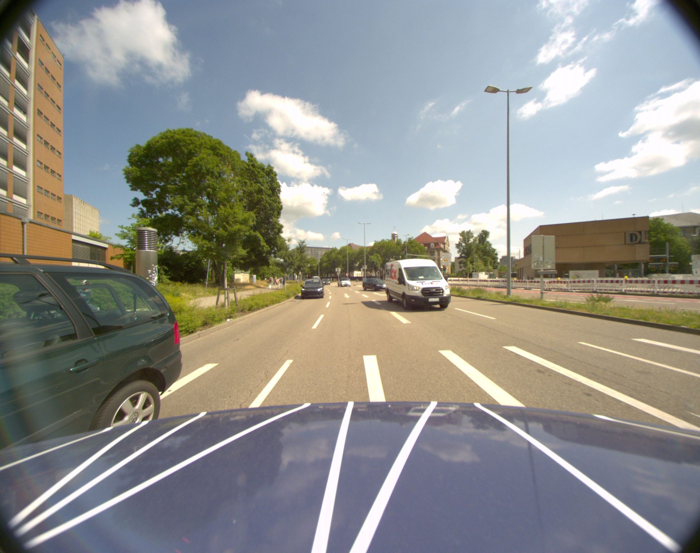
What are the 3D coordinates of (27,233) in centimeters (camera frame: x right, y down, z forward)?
(-1943, -272, 1473)

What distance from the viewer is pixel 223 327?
27.3 ft

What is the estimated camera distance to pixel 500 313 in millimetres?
10129

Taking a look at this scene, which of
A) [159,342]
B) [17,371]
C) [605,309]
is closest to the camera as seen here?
[17,371]

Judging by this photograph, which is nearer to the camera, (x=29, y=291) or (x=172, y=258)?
(x=29, y=291)

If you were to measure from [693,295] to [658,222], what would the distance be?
4083 inches

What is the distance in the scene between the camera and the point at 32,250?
1488 centimetres

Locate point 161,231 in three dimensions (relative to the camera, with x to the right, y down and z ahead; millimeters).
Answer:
(-25178, -6297, 32684)

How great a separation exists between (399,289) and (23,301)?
11.5 m

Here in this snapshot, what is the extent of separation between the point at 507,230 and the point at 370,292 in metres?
14.8

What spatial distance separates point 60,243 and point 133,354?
2401 centimetres

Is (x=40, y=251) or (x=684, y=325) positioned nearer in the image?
(x=684, y=325)

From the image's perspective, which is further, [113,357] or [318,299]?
[318,299]

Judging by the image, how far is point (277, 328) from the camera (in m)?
8.52

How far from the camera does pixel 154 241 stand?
1397cm

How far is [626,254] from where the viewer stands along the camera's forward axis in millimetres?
26594

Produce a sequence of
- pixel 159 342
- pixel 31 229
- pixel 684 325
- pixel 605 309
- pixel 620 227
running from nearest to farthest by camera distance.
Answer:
pixel 159 342 → pixel 684 325 → pixel 605 309 → pixel 31 229 → pixel 620 227

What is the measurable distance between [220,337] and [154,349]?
5.22 m

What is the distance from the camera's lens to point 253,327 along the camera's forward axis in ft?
29.0

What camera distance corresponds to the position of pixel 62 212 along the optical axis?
3940 centimetres

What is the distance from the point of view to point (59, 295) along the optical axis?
1872mm

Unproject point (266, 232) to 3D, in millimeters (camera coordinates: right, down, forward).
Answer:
(-10864, -5981, 31549)

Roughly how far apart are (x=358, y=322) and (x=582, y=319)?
7.51m
